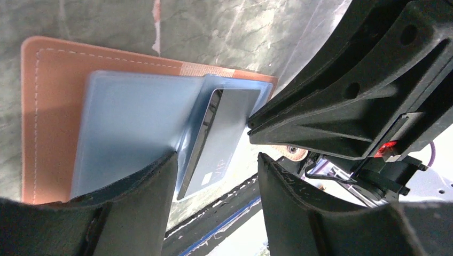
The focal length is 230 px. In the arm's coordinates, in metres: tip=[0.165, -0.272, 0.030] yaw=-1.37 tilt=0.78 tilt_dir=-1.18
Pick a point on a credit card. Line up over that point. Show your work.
Credit card: at (226, 128)
Where the gripper would land: (205, 147)
Gap right in the image: about 0.020 m
Gap up in the image: about 0.003 m
Image right, in the arm's axes = (cos(yaw), sin(yaw)) = (cos(-1.37), sin(-1.37)) = (0.199, -0.980)
Image up, in the arm's axes = (-sin(yaw), cos(yaw)) = (0.980, 0.199)
Move = gap right * image right + gap up * image up = 0.020 * (0.199, -0.980) + 0.003 * (0.980, 0.199) = (0.007, -0.019) m
New position = tip + move = (0.165, -0.272) + (0.007, -0.019) = (0.172, -0.291) m
Length of the move = sqrt(0.007^2 + (-0.019)^2) = 0.02025 m
Already lined up (within 0.02 m)? 0.02025 >= 0.02, so no
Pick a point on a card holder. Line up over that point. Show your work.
Card holder: at (48, 106)
Where the gripper would land: (205, 147)
Gap right in the image: about -0.064 m
Gap up in the image: about 0.062 m
Image right, in the arm's axes = (cos(yaw), sin(yaw)) = (cos(-1.37), sin(-1.37)) = (0.199, -0.980)
Image up, in the arm's axes = (-sin(yaw), cos(yaw)) = (0.980, 0.199)
Move = gap right * image right + gap up * image up = -0.064 * (0.199, -0.980) + 0.062 * (0.980, 0.199) = (0.048, 0.075) m
New position = tip + move = (0.165, -0.272) + (0.048, 0.075) = (0.213, -0.197) m
Length of the move = sqrt(0.048^2 + 0.075^2) = 0.089 m
Already lined up (within 0.02 m)? 0.089 >= 0.02, so no
